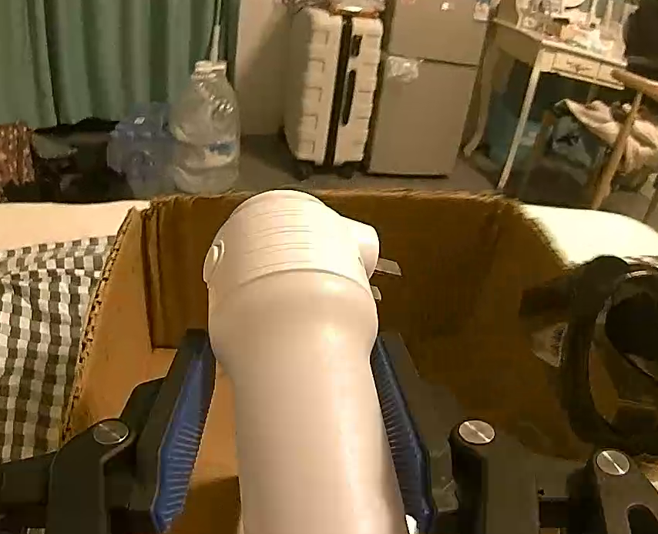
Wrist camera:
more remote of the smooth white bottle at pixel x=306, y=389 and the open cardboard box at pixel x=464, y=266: open cardboard box
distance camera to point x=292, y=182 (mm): 1794
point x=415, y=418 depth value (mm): 88
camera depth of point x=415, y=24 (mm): 1524
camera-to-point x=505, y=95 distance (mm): 1906
